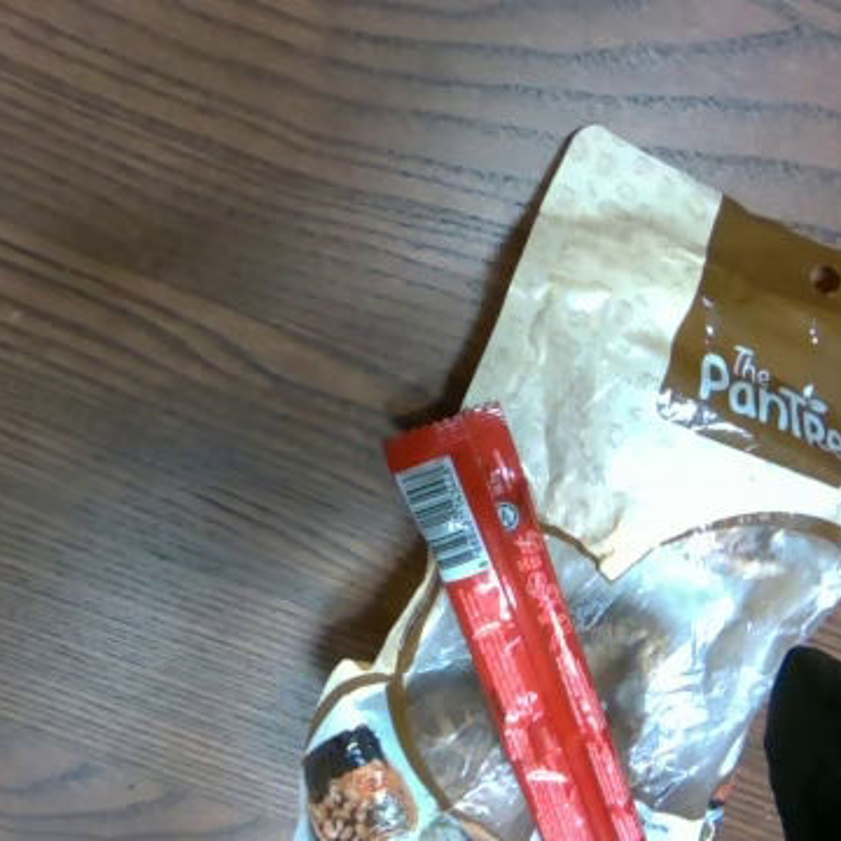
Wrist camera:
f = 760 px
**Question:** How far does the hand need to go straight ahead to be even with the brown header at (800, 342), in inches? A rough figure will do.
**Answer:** 4 inches.

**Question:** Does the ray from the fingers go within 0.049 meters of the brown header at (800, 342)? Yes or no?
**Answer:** No.

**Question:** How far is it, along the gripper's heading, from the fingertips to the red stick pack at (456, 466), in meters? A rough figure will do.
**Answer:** 0.11 meters.

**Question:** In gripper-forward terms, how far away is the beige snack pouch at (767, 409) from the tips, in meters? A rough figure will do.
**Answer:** 0.10 meters.

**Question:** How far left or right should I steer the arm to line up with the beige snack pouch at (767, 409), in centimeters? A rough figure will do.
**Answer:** 11 centimeters to the right.

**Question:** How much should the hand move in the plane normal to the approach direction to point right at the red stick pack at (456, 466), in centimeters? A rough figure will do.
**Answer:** 3 centimeters to the right, 3 centimeters down.

